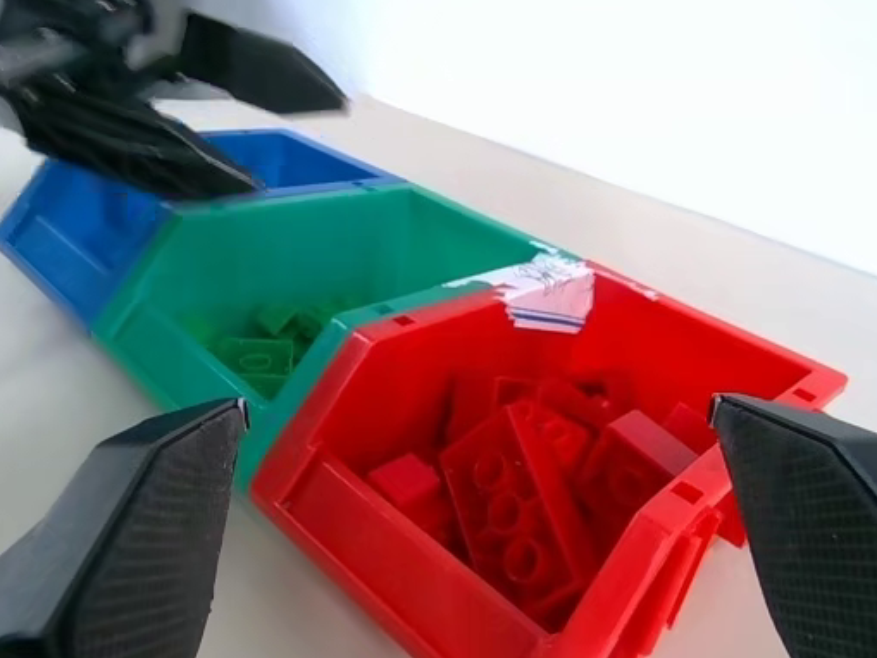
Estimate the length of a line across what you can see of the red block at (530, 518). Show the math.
True size ≈ 3.4 cm
Endpoints: (468, 545), (573, 501)
Size in the image = √((573 - 468)² + (545 - 501)²) = 114 px
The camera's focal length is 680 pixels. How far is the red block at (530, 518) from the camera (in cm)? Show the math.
Distance from the camera = focal length × true size / size in the image = 680 × 3.4 / 114 = 20.3 cm
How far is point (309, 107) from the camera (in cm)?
28.1
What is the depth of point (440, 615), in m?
0.180
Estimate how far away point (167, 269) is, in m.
0.283
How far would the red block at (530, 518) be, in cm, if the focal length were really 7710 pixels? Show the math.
Distance from the camera = focal length × true size / size in the image = 7710 × 3.4 / 114 = 229.9 cm
